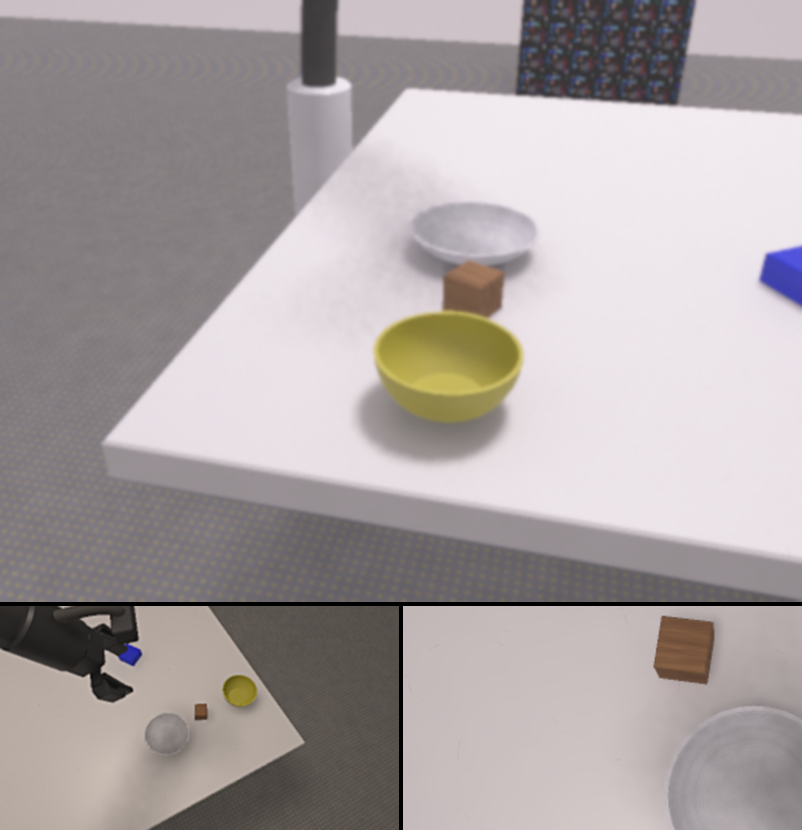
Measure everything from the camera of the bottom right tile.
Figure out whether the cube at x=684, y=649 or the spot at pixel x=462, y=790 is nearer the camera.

cube at x=684, y=649

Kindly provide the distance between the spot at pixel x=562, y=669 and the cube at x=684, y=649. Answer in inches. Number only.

3.7

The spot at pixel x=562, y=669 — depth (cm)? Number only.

40.0

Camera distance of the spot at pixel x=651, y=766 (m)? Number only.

0.374

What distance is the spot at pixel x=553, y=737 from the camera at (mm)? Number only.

393

